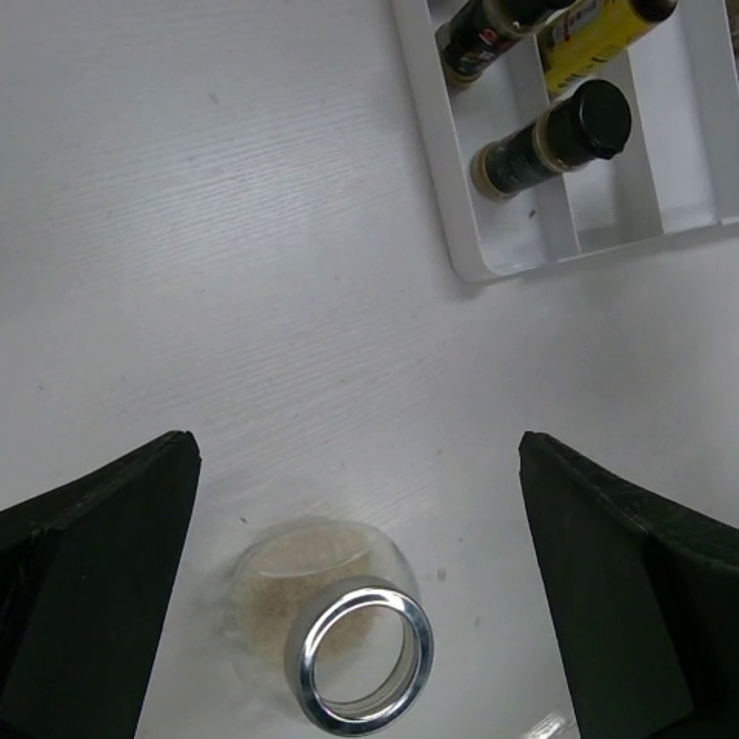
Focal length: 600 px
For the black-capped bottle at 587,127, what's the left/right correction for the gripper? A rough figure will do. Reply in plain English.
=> The left-right offset of the black-capped bottle at 587,127 with respect to the end effector is 4 inches to the right.
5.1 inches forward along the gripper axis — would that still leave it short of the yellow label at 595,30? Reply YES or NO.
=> YES
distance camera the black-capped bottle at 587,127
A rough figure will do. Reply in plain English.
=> As far as I can tell, the black-capped bottle at 587,127 is 12 inches from the camera.
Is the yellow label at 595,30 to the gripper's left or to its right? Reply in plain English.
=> Relative to the gripper, the yellow label at 595,30 is on the right.
